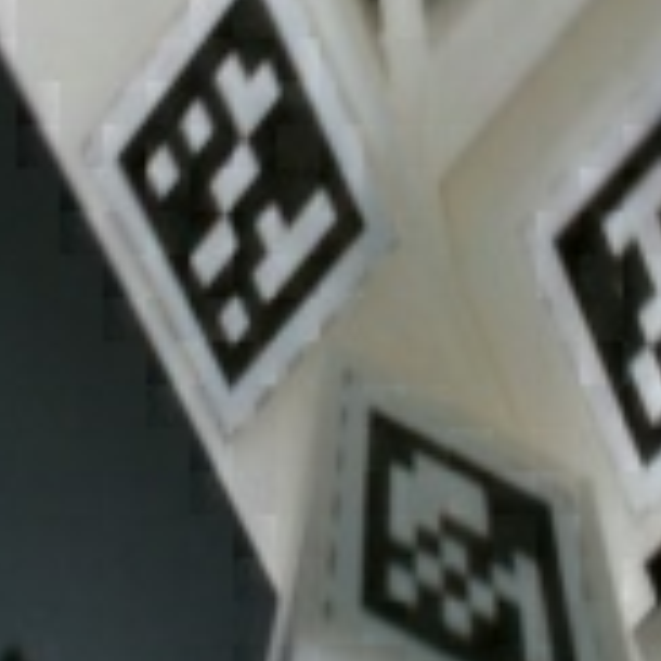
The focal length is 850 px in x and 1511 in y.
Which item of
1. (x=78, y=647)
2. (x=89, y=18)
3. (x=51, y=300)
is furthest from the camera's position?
(x=78, y=647)

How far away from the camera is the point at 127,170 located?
0.318ft

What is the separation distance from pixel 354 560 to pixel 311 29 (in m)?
0.034

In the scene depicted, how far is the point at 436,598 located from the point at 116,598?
0.573 ft

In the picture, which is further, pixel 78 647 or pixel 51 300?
pixel 78 647

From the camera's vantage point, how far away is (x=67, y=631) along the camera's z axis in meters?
0.241

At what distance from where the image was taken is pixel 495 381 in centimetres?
10.5

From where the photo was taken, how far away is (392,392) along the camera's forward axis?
9.8 cm

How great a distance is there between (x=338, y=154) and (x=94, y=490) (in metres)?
0.151

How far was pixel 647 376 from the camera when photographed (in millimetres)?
106

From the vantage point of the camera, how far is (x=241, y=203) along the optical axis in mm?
98

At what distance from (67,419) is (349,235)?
0.145 metres

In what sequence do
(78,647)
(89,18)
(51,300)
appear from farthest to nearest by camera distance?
(78,647) → (51,300) → (89,18)

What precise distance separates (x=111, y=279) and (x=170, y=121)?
125 millimetres

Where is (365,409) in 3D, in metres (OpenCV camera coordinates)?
(0.004, 0.005, 0.094)

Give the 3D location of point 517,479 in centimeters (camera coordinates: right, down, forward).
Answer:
(2.1, 0.9, 9.6)

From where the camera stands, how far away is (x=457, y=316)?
103 millimetres

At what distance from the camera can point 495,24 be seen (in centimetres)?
10.4

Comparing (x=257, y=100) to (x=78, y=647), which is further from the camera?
(x=78, y=647)

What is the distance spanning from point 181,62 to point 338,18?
0.018 m

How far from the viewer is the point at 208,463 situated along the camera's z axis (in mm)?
228

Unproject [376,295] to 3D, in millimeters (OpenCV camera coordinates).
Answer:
(5, -2, 101)

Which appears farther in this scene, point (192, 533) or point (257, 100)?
point (192, 533)
